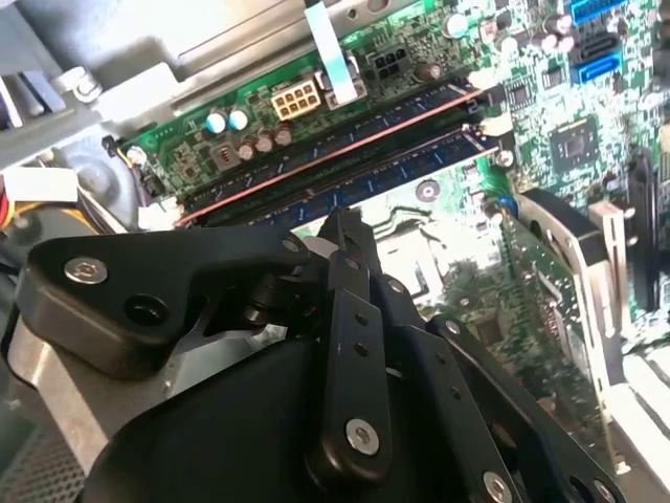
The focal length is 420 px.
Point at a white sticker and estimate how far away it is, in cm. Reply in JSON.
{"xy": [26, 183], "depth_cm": 16.7}
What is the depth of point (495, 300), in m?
0.244
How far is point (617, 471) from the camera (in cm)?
21.9
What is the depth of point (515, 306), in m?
0.247
